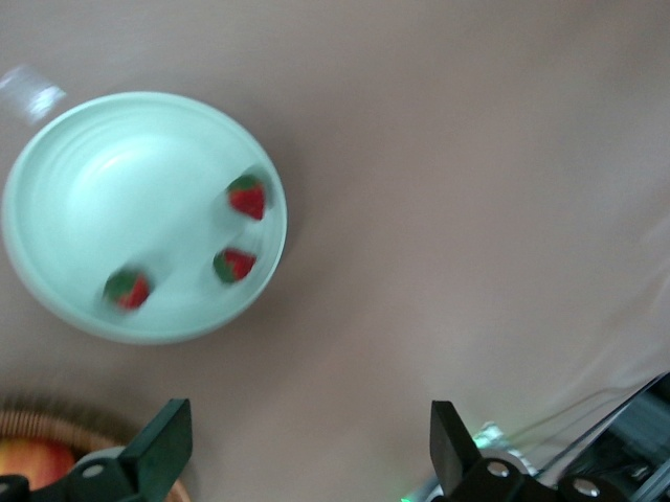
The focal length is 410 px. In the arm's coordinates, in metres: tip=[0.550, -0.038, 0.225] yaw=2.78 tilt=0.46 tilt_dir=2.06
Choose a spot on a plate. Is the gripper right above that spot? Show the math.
Plate: pixel (117, 185)
Where the gripper would land: (237, 238)
Gap right in the image ≈ -0.085 m
Gap up in the image ≈ 0.056 m
Image right, in the arm's axes = (cos(yaw), sin(yaw)) = (cos(2.78), sin(2.78)) = (-0.935, 0.354)
Image up, in the arm's axes = (-sin(yaw), cos(yaw)) = (-0.354, -0.935)
Move = gap right × image right + gap up × image up = -0.085 × (-0.935, 0.354) + 0.056 × (-0.354, -0.935) = (0.060, -0.082) m
New position = tip + move = (0.550, -0.038) + (0.060, -0.082) = (0.610, -0.120) m
Distance to move = √(0.060² + (-0.082)²) = 0.102 m
Lined up (within 0.02 m)? 0.102 ≥ 0.02, so no
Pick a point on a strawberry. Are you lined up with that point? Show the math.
Strawberry: pixel (245, 192)
Where the gripper would land: (237, 238)
Gap right in the image ≈ 0.009 m
Gap up in the image ≈ 0.044 m
Image right, in the arm's axes = (cos(yaw), sin(yaw)) = (cos(2.78), sin(2.78)) = (-0.935, 0.354)
Image up, in the arm's axes = (-sin(yaw), cos(yaw)) = (-0.354, -0.935)
Move = gap right × image right + gap up × image up = 0.009 × (-0.935, 0.354) + 0.044 × (-0.354, -0.935) = (-0.024, -0.038) m
New position = tip + move = (0.550, -0.038) + (-0.024, -0.038) = (0.526, -0.076) m
Distance to move = √((-0.024)² + (-0.038)²) = 0.045 m
Lined up (within 0.02 m)? 0.045 ≥ 0.02, so no
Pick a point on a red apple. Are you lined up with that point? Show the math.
Red apple: pixel (43, 460)
Where the gripper would land: (237, 238)
Gap right in the image ≈ -0.170 m
Gap up in the image ≈ -0.137 m
Image right, in the arm's axes = (cos(yaw), sin(yaw)) = (cos(2.78), sin(2.78)) = (-0.935, 0.354)
Image up, in the arm's axes = (-sin(yaw), cos(yaw)) = (-0.354, -0.935)
Move = gap right × image right + gap up × image up = -0.170 × (-0.935, 0.354) + (-0.137) × (-0.354, -0.935) = (0.207, 0.068) m
New position = tip + move = (0.550, -0.038) + (0.207, 0.068) = (0.757, 0.030) m
Distance to move = √(0.207² + 0.068²) = 0.218 m
Lined up (within 0.02 m)? 0.218 ≥ 0.02, so no
